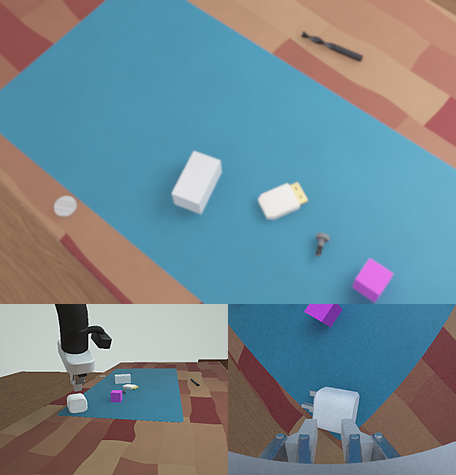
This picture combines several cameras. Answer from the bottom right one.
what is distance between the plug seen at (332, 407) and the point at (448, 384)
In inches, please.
5.4 in
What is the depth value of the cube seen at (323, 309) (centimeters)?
13.1 cm
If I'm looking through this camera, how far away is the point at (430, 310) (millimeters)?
122 mm
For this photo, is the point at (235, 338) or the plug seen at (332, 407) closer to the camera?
The plug seen at (332, 407)
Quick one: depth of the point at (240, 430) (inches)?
65.9 in
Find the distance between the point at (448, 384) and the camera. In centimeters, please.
13.3 cm
